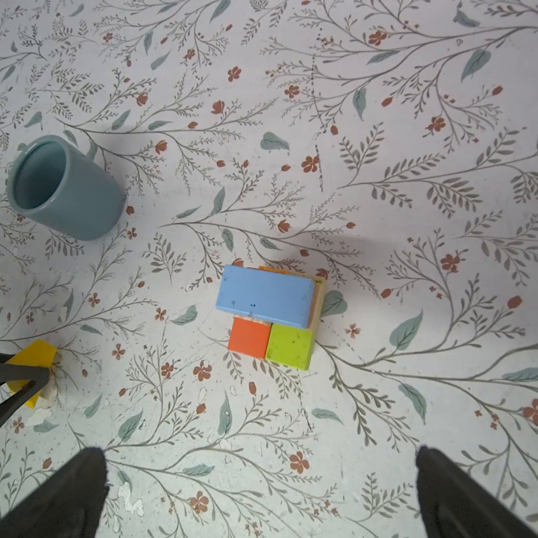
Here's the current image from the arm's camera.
Q: Suppose the green block near 289,351 and the teal cup near 63,192 swapped positions. From the camera's view, which side of the teal cup near 63,192 would the green block near 289,351 sit on, left or right?
A: Left
Q: Would it be wrong to deny that the green block near 289,351 is to the left of the teal cup near 63,192, from the camera's perspective?
A: No
Q: In a Cartesian frame with y pointing up over the image, would subtracting the y of the teal cup near 63,192 from the y of the green block near 289,351 give a positive or negative number?
A: Negative
